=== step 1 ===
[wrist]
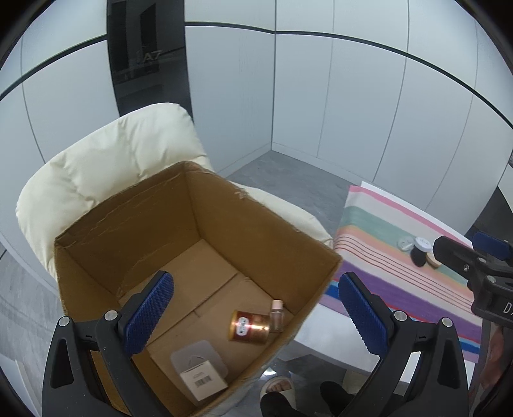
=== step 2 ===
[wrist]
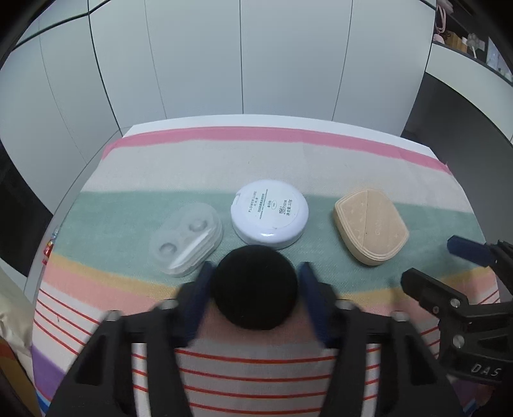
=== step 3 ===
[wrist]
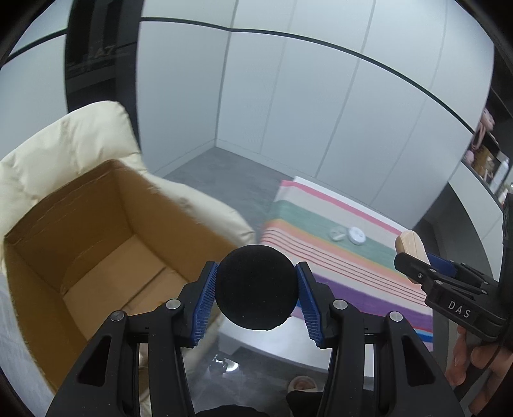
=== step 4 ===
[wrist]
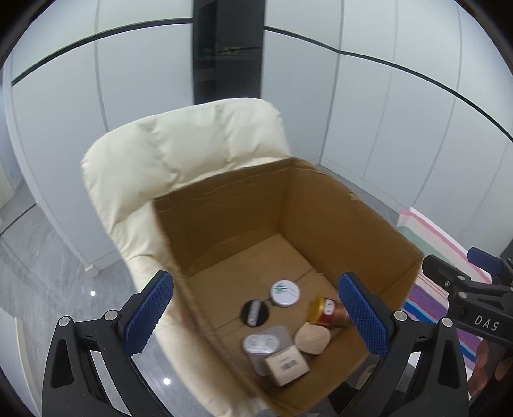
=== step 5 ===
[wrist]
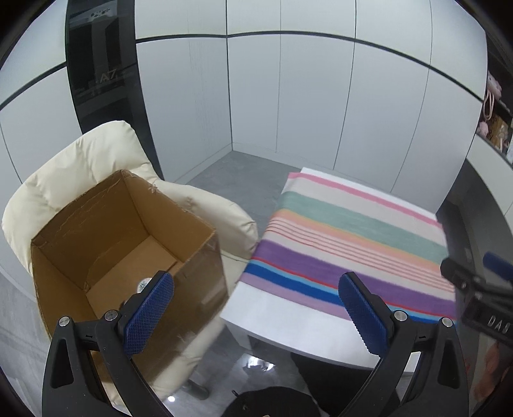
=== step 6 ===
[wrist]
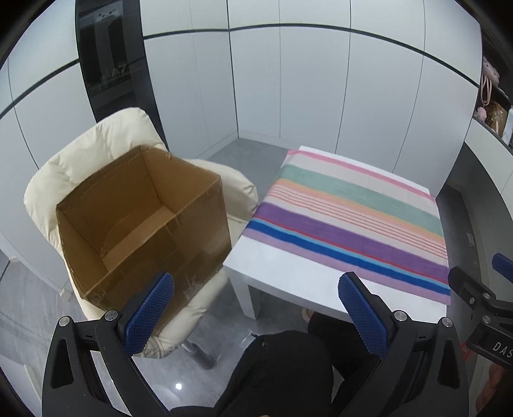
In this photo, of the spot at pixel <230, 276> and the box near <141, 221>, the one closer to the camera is the spot at pixel <230, 276>.
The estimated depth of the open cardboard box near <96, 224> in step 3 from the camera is thirty-one centimetres.
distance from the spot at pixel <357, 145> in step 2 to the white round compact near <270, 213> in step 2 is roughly seventeen centimetres
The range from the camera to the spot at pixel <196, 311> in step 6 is thirty-eight centimetres.
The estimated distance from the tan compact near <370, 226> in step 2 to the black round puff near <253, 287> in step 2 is nine centimetres.
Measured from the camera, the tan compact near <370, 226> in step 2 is twelve centimetres away.
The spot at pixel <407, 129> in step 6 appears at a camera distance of eighty-nine centimetres.
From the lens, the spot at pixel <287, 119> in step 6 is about one hundred thirty-six centimetres away.
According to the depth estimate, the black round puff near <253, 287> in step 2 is ten centimetres from the camera.
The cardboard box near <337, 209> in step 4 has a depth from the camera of thirty-two centimetres.
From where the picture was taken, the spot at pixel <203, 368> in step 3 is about fifty-five centimetres away.
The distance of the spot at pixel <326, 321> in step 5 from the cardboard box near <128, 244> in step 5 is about forty-nine centimetres.
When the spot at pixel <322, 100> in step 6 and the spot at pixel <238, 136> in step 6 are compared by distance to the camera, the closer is the spot at pixel <322, 100> in step 6.
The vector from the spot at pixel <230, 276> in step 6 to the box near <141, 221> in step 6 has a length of thirty-one centimetres.
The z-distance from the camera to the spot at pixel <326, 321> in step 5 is thirty centimetres.
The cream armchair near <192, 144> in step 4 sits forty centimetres from the camera.
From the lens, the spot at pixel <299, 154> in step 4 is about one hundred forty centimetres away.
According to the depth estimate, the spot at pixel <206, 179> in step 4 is twenty-eight centimetres from the camera.
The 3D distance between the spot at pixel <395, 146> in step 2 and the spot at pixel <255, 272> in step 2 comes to twenty-seven centimetres.
